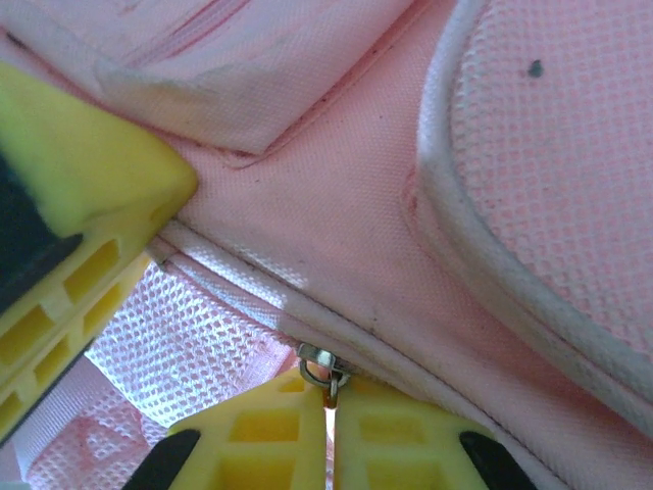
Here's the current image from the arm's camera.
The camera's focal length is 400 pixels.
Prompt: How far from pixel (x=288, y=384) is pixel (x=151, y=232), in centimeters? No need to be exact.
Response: Looks like 4 cm.

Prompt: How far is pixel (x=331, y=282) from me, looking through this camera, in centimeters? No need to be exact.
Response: Approximately 7 cm.

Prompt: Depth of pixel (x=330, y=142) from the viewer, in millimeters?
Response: 76 mm from the camera.

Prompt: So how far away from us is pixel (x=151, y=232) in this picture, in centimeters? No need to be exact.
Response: 7 cm or so.

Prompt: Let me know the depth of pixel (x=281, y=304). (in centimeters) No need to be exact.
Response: Around 7 cm.

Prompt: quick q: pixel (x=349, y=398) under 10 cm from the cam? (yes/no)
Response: yes

